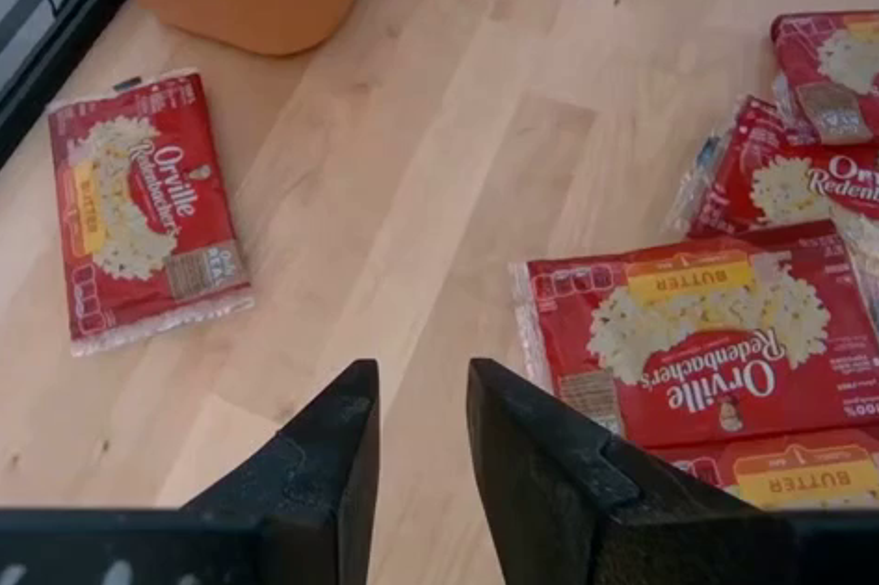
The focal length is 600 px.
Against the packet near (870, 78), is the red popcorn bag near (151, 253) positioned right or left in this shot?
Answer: Left
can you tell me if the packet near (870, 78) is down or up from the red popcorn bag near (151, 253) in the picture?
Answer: Up
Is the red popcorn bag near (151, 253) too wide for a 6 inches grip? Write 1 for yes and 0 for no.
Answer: 0
